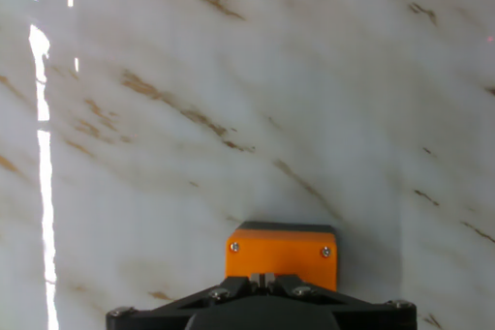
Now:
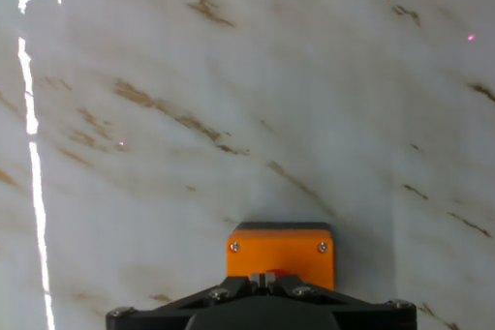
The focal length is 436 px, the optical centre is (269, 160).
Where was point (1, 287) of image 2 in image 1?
[1, 278]
